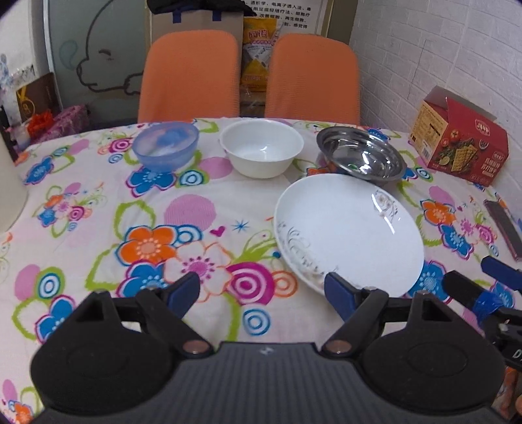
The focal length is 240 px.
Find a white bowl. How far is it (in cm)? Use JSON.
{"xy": [261, 151], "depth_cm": 37.4}
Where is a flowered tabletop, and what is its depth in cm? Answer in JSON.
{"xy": [98, 202], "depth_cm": 27.8}
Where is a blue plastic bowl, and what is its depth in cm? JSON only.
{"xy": [166, 145], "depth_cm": 35.4}
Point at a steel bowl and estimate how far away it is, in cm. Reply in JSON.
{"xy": [360, 156], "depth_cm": 37.2}
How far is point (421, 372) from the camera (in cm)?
4.2
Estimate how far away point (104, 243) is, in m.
0.237
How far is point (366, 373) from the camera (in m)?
0.047
